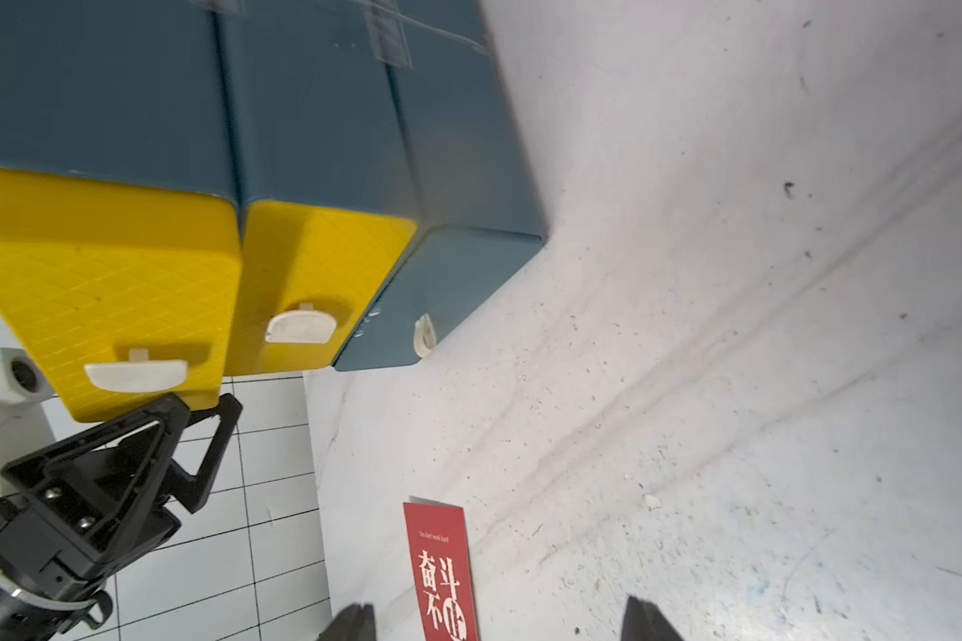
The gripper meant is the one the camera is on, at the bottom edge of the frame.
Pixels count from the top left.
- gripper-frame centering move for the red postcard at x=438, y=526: Left: 51 millimetres, down: 192 millimetres.
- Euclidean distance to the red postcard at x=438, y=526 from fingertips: 300 millimetres.
